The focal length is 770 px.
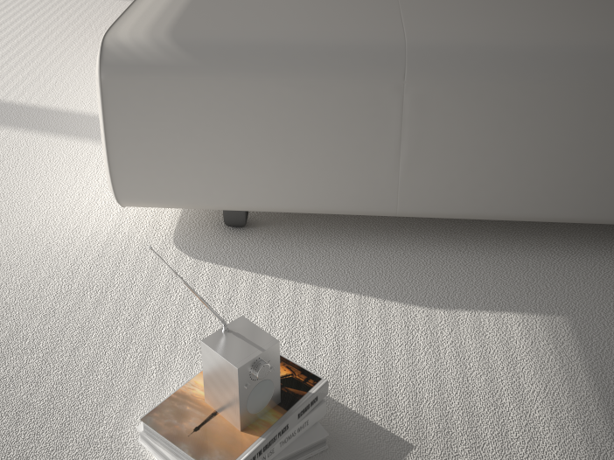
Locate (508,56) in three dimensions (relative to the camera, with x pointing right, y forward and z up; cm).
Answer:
(42, 162, 36)

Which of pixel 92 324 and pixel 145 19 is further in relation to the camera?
pixel 145 19

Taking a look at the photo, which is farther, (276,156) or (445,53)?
(276,156)

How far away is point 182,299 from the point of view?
1.72 m

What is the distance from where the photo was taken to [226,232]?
6.39ft

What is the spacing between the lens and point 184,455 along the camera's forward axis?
4.13 ft

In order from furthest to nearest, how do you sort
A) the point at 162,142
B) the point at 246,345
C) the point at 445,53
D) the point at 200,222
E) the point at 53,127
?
1. the point at 53,127
2. the point at 200,222
3. the point at 162,142
4. the point at 445,53
5. the point at 246,345

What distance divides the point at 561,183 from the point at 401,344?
52 cm

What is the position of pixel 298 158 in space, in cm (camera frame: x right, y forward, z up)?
(-2, 175, 16)

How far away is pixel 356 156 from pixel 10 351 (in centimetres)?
83

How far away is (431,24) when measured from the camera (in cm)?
172

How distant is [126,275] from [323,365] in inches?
20.8

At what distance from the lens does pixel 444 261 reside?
1852mm

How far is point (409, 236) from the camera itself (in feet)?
6.36

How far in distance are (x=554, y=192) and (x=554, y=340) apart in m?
0.34

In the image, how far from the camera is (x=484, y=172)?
174 centimetres

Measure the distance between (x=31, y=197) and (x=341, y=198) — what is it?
2.90 ft

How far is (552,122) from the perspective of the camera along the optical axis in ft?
5.47

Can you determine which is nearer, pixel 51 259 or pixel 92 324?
pixel 92 324

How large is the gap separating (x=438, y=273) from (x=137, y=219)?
2.52 ft

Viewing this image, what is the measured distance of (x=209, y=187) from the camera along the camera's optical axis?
1800mm

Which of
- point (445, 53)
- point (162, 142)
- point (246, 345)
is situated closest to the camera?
point (246, 345)

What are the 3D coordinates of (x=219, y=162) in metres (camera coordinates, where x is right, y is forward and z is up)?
(-0.20, 1.76, 0.15)
